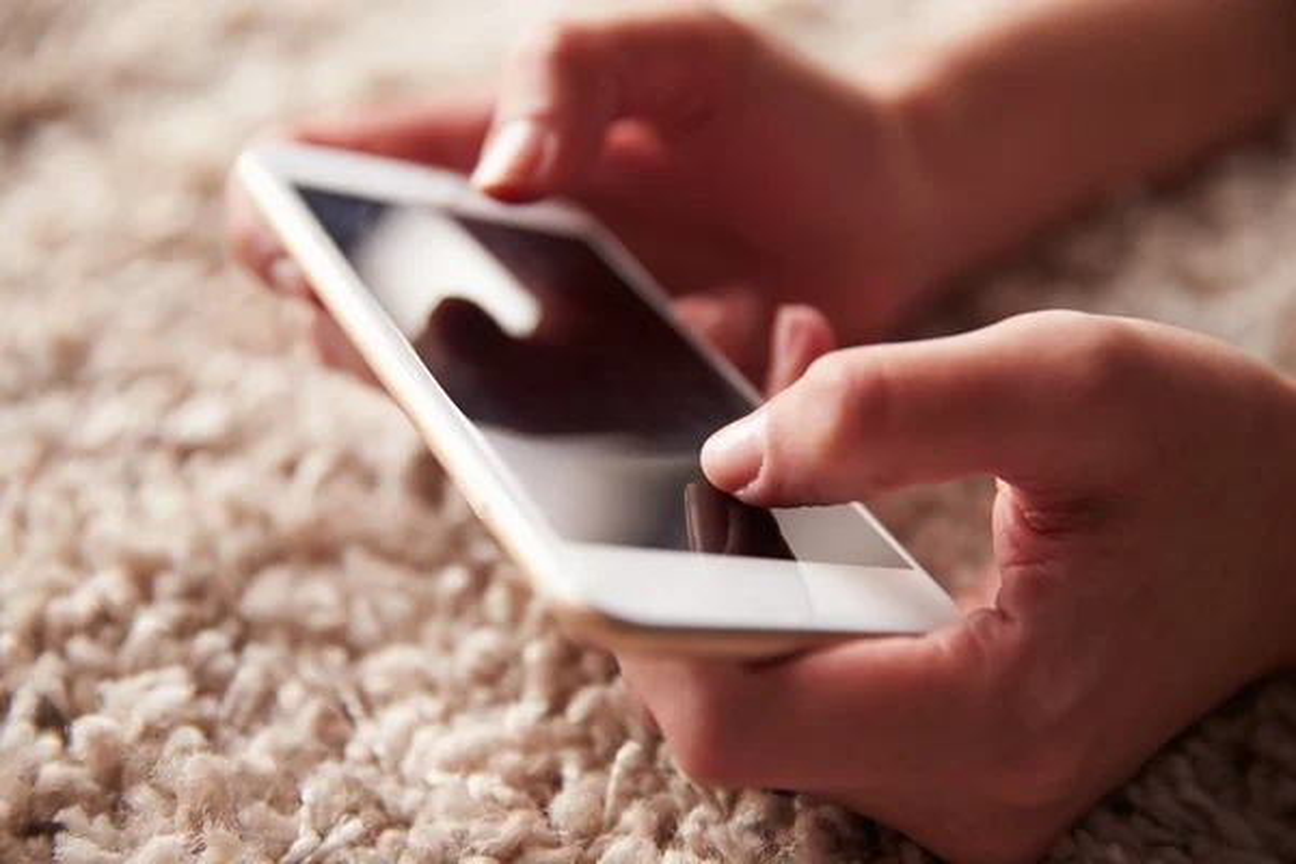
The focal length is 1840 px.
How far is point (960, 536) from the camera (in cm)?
33.6
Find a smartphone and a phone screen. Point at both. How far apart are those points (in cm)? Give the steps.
Smartphone: pixel (575, 411), depth ≈ 29.5 cm
Phone screen: pixel (575, 383), depth ≈ 30.6 cm
Offset across the image ≈ 0.5 cm
Depth offset = 30.6 − 29.5 = 1.1 cm
Distance = √(offset across the image² + depth offset²) = √(0.5² + 1.1²) = 1.2 cm
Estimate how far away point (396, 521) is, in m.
0.339
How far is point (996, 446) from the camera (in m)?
0.258
